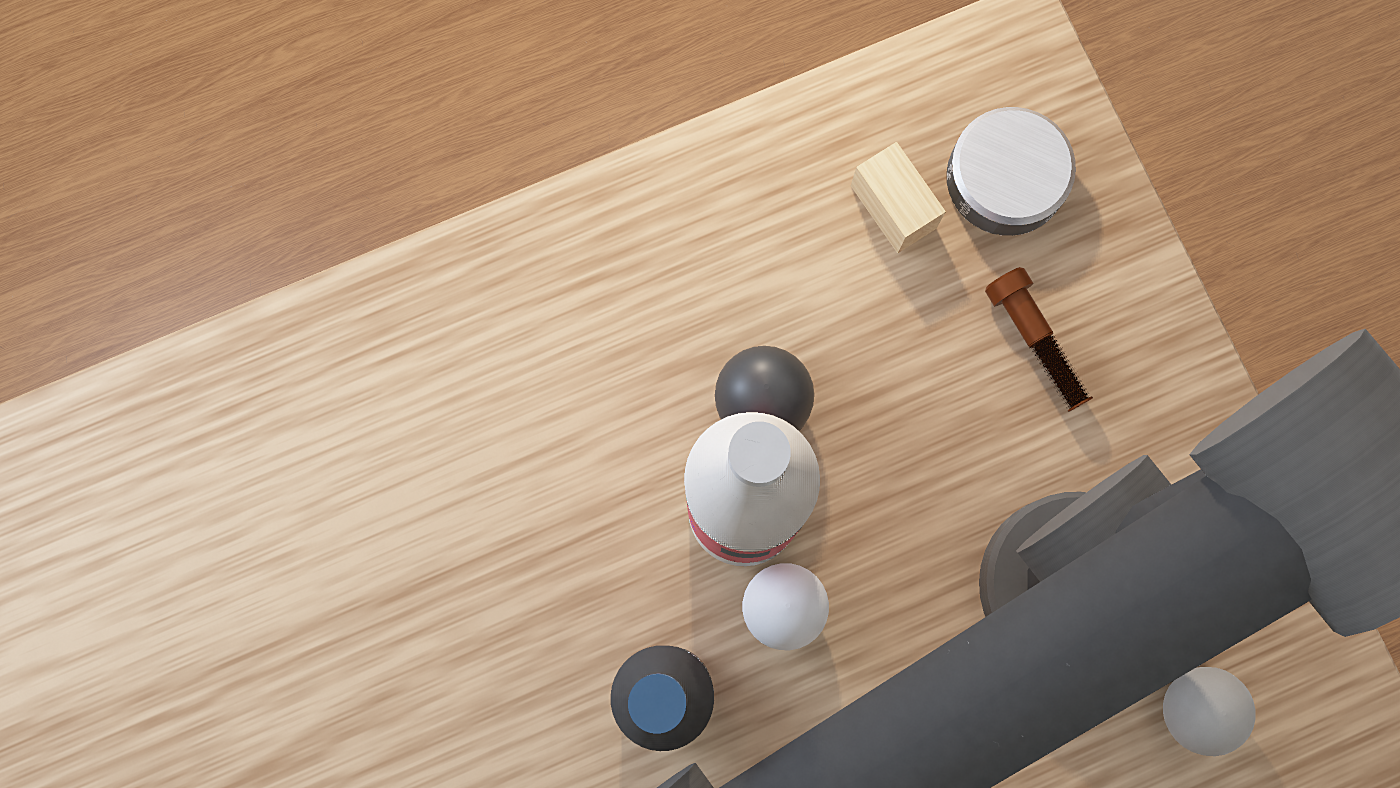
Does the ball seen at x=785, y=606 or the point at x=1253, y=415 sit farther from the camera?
the ball seen at x=785, y=606

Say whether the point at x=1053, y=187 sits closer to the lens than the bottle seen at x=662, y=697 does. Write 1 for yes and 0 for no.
0

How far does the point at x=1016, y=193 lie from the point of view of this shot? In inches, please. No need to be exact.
40 inches

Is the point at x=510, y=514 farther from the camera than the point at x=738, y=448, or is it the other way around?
the point at x=510, y=514

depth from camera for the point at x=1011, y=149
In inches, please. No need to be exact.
40 inches

